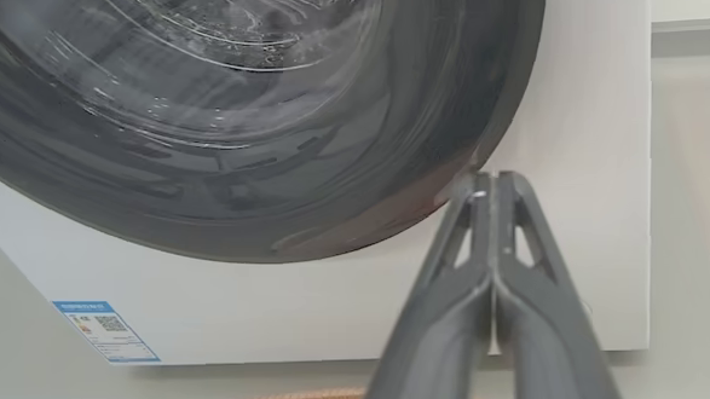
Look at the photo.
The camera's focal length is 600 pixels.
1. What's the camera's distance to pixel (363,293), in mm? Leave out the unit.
595
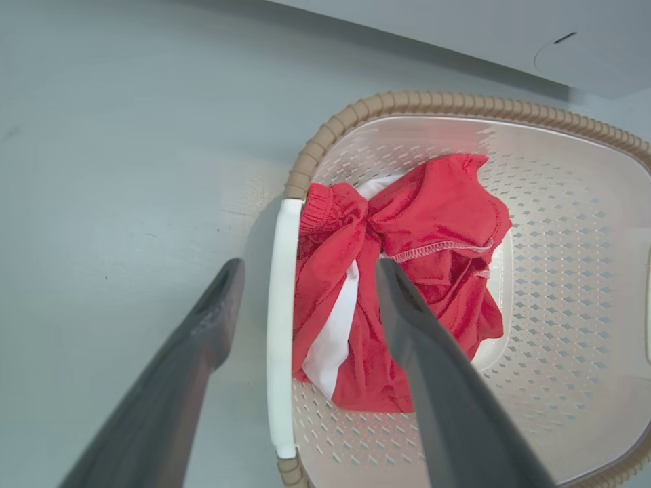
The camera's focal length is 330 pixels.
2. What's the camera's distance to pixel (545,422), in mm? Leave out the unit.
228
